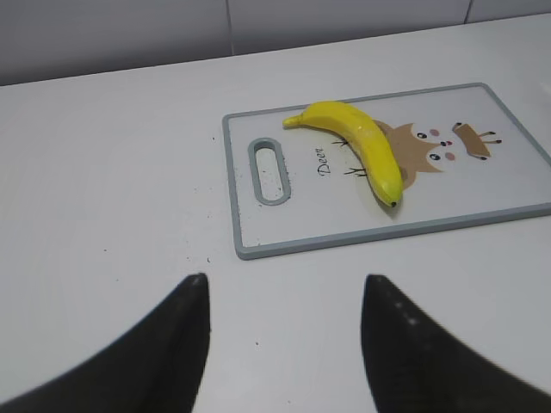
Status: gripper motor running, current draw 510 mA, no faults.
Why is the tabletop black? It isn't; it's white.
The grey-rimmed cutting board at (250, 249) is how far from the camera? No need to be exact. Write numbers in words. forty-two centimetres
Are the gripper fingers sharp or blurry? Blurry
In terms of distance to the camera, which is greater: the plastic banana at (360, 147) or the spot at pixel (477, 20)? the spot at pixel (477, 20)
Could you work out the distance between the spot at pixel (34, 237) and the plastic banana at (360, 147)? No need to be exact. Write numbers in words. thirty-six centimetres
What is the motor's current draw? The gripper motor is drawing 510 mA.
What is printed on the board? a cartoon animal face
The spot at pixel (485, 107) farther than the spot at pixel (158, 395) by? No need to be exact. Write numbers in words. forty-eight centimetres
